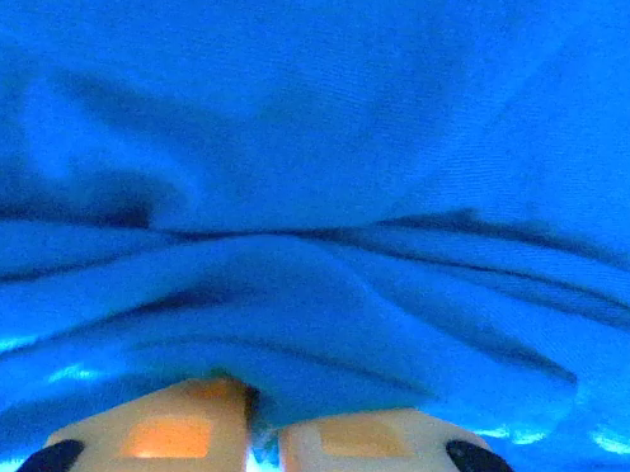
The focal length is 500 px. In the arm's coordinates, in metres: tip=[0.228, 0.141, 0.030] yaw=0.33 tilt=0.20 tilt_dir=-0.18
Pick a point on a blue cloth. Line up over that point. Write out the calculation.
Blue cloth: pixel (333, 156)
Spot straight below the gripper: (266, 388)
Gap right in the image ≈ 0.012 m
Gap up in the image ≈ 0.044 m
Image right, in the arm's axes = (cos(yaw), sin(yaw)) = (cos(0.33), sin(0.33)) = (0.946, 0.324)
Image up, in the arm's axes = (-sin(yaw), cos(yaw)) = (-0.324, 0.946)
Move = gap right * image right + gap up * image up = 0.012 * (0.946, 0.324) + 0.044 * (-0.324, 0.946) = (-0.003, 0.046) m
Target = tip + move = (0.228, 0.141) + (-0.003, 0.046) = (0.225, 0.187) m
Distance to move = sqrt((-0.003)^2 + 0.046^2) = 0.046 m
Lined up before moving (within 0.02 m)? 0.046 >= 0.02, so no
